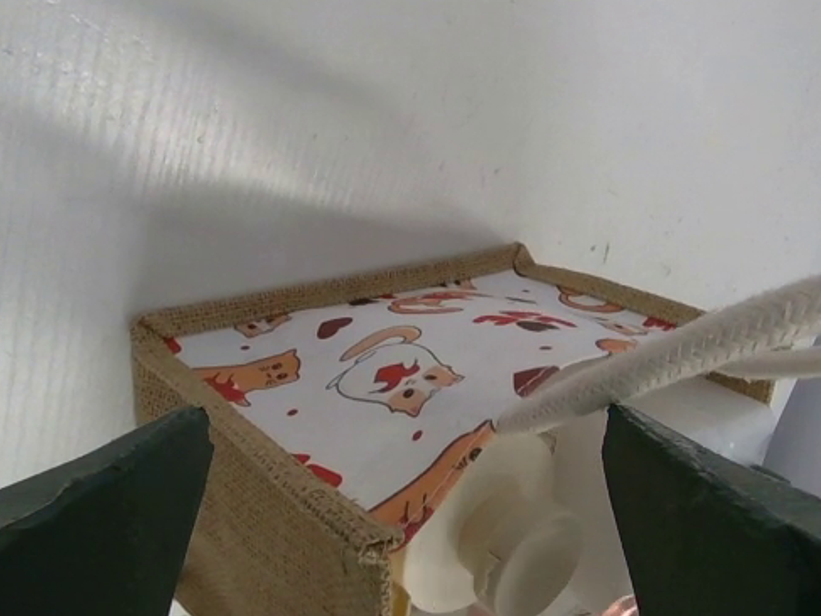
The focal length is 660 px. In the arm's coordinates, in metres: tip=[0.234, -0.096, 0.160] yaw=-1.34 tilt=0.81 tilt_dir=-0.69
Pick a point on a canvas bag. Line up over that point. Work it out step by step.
Canvas bag: pixel (289, 588)
Going straight down, the gripper lands at: (167, 259)
Error right in the picture ≈ -0.015 m, after correcting for the viewing angle (in raw pixels, the point is right of the landing spot)
Error up in the picture ≈ -0.076 m
Picture right, in the arm's axes = (cos(yaw), sin(yaw)) = (cos(-1.34), sin(-1.34)) = (0.229, -0.973)
Picture up, in the arm's axes = (-sin(yaw), cos(yaw)) = (0.973, 0.229)
Move = error right * picture right + error up * picture up = -0.015 * (0.229, -0.973) + (-0.076) * (0.973, 0.229) = (-0.077, -0.003) m
Target = tip + move = (0.234, -0.096) + (-0.077, -0.003) = (0.157, -0.099) m
Distance to move = sqrt((-0.077)^2 + (-0.003)^2) = 0.077 m
Lined up already (within 0.02 m)? 0.077 >= 0.02, so no
